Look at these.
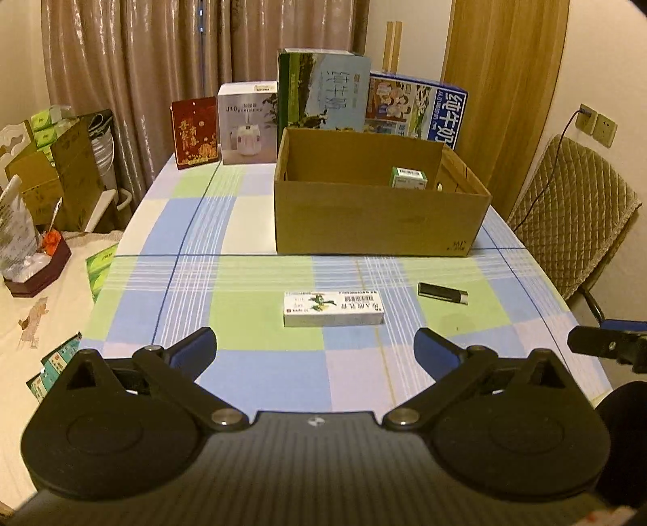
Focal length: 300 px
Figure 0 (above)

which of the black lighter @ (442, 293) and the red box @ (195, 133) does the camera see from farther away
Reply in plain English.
That's the red box.
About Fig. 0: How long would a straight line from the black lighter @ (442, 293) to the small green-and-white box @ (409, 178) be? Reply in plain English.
~18.4 cm
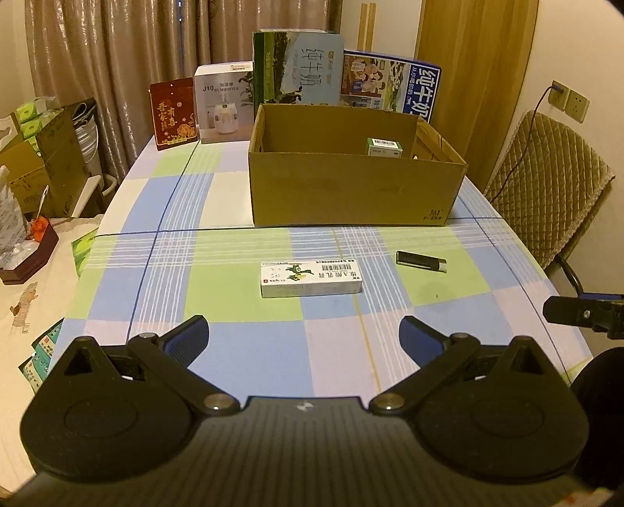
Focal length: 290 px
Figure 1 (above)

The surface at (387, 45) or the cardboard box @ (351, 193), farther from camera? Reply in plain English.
the surface at (387, 45)
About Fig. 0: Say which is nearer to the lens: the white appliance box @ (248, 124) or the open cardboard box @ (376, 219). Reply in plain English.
Pretty sure it's the open cardboard box.
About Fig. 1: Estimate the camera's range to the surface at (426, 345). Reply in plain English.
The surface at (426, 345) sits about 10.8 cm away.
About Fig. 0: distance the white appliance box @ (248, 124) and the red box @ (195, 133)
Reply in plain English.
Just about 12.7 cm.
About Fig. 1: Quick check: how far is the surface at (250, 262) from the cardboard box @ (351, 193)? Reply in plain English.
Estimated: 17.6 cm.
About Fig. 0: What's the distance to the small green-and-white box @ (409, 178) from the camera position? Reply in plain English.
It's roughly 44.8 cm from the lens.
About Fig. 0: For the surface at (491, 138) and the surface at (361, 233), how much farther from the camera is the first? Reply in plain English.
Estimated 38.8 cm.
